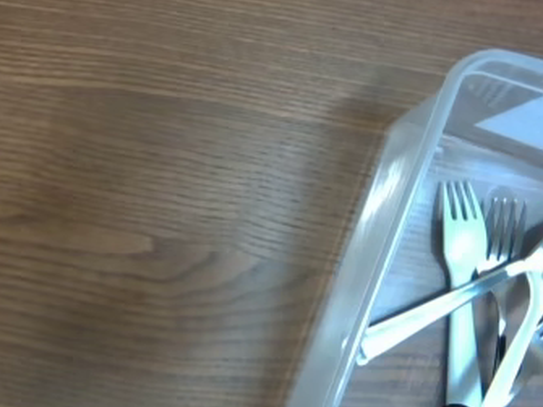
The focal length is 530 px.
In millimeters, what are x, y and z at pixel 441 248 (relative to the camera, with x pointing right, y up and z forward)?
(104, -29, 349)

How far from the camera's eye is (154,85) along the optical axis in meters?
0.329

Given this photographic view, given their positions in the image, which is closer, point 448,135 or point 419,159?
point 419,159

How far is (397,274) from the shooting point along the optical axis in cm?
34.5

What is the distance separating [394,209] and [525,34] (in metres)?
0.143

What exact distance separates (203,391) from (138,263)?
3.58 inches

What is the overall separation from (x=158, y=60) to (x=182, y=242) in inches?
4.54

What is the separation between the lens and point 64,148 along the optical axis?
12.54 inches

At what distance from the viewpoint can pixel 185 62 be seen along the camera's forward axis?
333mm

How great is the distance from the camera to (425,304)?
0.343 metres

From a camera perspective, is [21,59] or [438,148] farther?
[438,148]

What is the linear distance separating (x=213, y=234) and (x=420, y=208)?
0.427ft

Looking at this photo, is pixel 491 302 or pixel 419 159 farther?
pixel 491 302

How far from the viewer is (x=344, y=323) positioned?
0.339 m

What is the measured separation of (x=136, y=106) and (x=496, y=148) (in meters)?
0.224

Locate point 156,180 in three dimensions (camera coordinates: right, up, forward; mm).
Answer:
(-73, 14, 326)

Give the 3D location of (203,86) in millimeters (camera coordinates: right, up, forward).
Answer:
(-44, 73, 334)

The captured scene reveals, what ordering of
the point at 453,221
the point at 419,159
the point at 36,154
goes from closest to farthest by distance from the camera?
the point at 419,159
the point at 36,154
the point at 453,221

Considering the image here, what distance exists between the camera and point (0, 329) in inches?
12.06

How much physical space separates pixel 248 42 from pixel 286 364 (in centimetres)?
20.3

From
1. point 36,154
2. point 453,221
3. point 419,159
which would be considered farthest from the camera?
point 453,221

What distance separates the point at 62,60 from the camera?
1.053 feet

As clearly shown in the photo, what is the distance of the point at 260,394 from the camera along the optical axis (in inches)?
12.98
